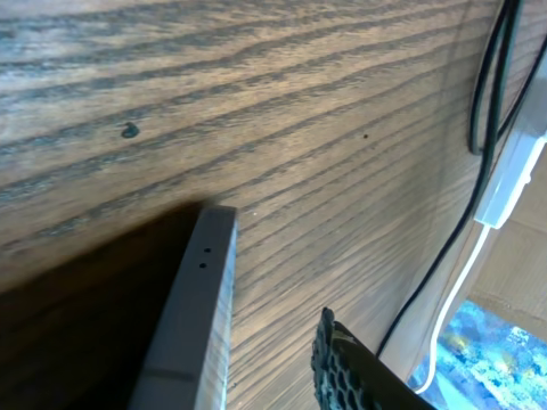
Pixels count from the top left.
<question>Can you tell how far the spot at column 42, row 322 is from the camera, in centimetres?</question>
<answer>About 6.5 centimetres.</answer>
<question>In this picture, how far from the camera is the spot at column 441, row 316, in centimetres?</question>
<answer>About 50.2 centimetres.</answer>
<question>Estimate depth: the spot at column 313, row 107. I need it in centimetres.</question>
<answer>About 10.3 centimetres.</answer>
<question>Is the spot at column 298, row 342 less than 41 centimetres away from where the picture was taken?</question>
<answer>Yes.</answer>
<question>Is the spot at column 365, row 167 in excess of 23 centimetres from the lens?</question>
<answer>No.</answer>
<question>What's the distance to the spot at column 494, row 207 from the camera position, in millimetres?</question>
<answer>About 390 millimetres.</answer>
